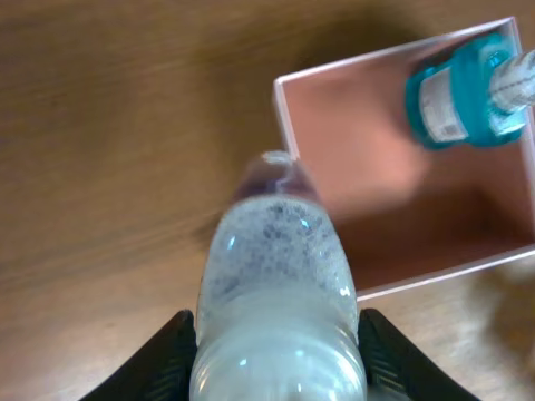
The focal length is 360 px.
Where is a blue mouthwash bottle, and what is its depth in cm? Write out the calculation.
Location: (470, 95)
Edge pixels: (487, 35), (492, 145)
Span in the image = √((492 - 487)² + (145 - 35)²) = 110 px
Real span ≈ 7.5 cm
Depth = focal length · real span / span in the image = 360 · 7.5 / 110 = 24.5 cm
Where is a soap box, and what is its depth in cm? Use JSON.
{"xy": [440, 215], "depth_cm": 38.8}
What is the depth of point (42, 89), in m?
0.369
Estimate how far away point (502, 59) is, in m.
0.236
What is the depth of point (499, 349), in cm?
40.8
